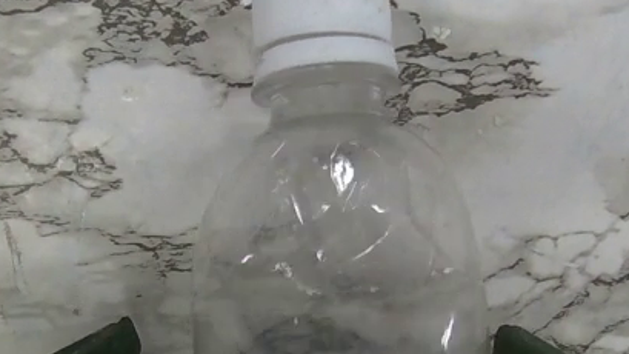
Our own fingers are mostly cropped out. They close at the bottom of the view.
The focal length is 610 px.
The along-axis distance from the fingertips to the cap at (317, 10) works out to 4 cm.
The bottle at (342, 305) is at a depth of 13 cm.
